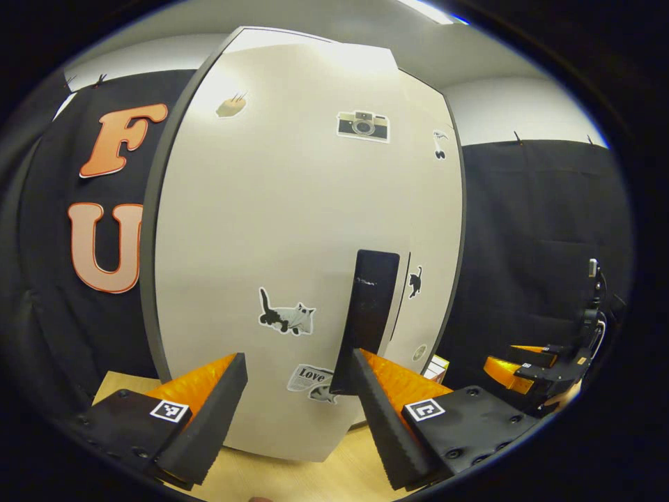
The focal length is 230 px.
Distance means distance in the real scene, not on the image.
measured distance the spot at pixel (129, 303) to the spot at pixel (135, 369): 27.8 centimeters.
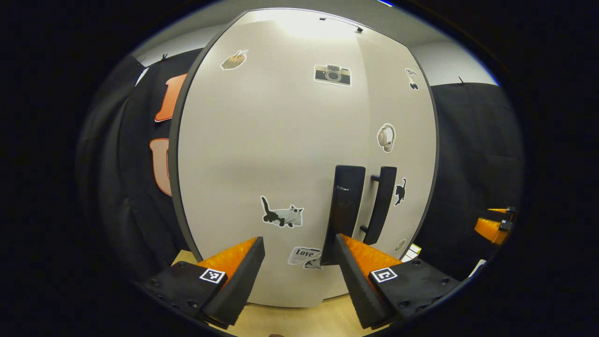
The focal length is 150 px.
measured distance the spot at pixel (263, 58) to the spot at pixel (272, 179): 17.1 centimeters.
